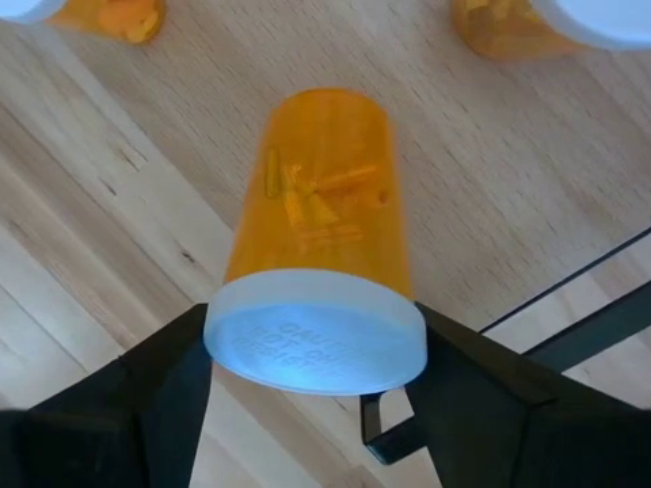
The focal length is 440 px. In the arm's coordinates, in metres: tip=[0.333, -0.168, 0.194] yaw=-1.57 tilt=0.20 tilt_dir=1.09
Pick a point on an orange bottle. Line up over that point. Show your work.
Orange bottle: pixel (318, 232)
Going straight down, the gripper lands at: (305, 320)
Error right in the image ≈ 0.003 m
Error up in the image ≈ 0.027 m
Image right, in the arm's axes = (cos(yaw), sin(yaw)) = (cos(-1.57), sin(-1.57)) = (0.001, -1.000)
Image up, in the arm's axes = (-sin(yaw), cos(yaw)) = (1.000, 0.001)
Move = error right · image right + error up · image up = 0.003 · (0.001, -1.000) + 0.027 · (1.000, 0.001) = (0.027, -0.003) m
Target = tip + move = (0.333, -0.168) + (0.027, -0.003) = (0.360, -0.171) m
Length of the move = √(0.027² + (-0.003)²) = 0.027 m
Lined up before moving (within 0.02 m)? 0.027 ≥ 0.02, so no
